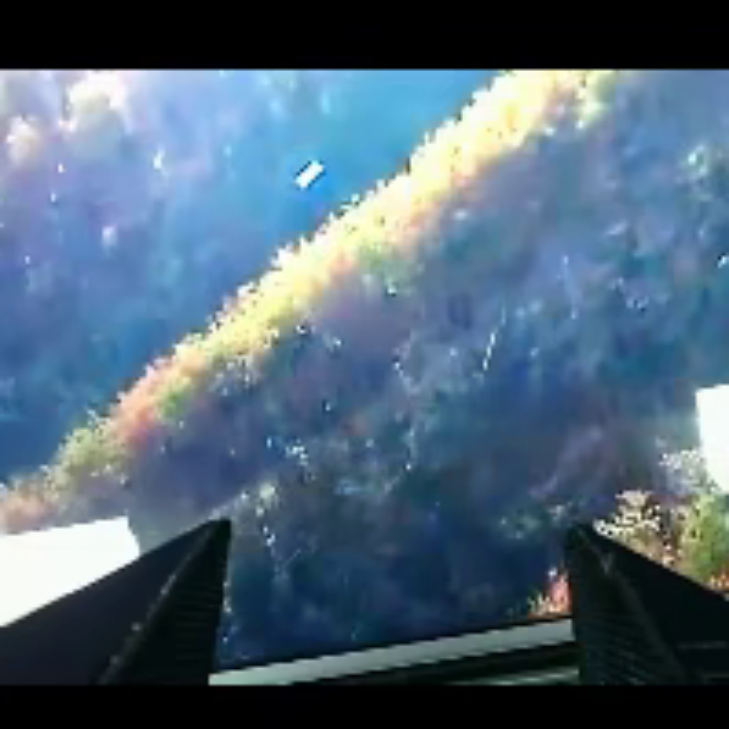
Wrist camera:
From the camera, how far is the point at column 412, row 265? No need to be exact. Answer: 15in
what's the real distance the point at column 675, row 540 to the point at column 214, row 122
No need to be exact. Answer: 11in
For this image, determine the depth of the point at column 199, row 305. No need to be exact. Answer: 16in
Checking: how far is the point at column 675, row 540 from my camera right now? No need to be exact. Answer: 16in
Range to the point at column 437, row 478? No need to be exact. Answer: 16in
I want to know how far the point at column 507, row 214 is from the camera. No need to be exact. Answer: 15in
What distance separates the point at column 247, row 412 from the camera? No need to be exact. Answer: 16in
